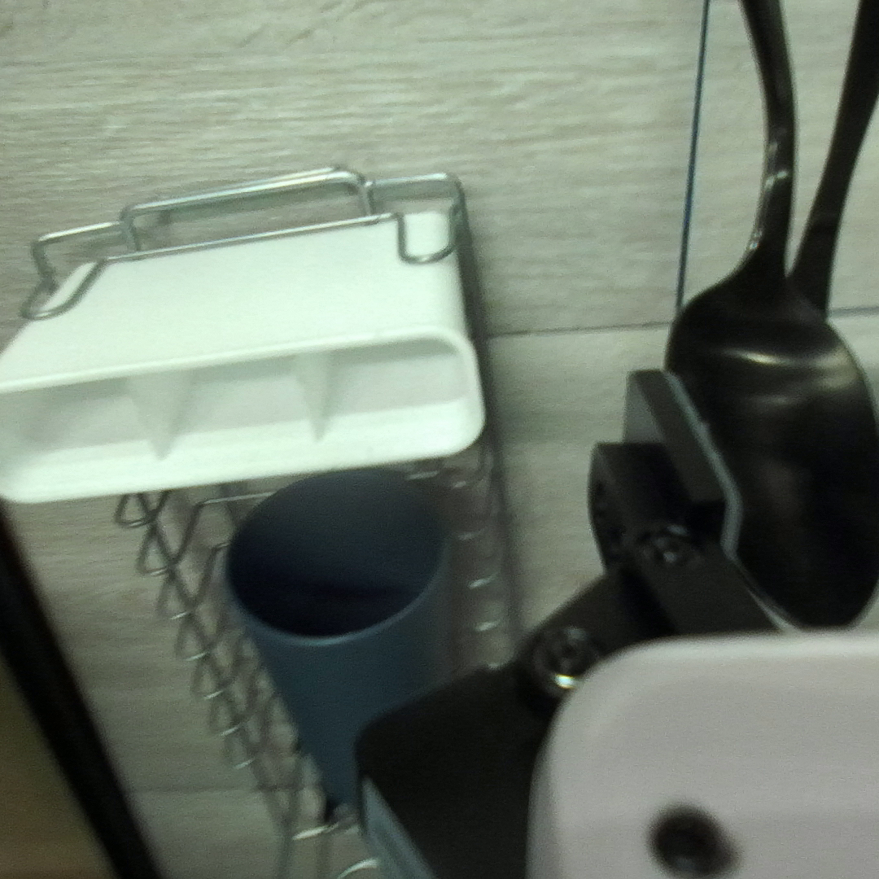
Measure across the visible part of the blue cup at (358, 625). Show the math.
Actual size ≈ 7.5 cm
Endpoints: (268, 669), (447, 583)
Size in pixels = sqrt((447 - 268)^2 + (669 - 583)^2) = 199 px
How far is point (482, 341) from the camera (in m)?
0.36
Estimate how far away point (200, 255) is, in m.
0.31
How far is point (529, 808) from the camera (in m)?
0.09
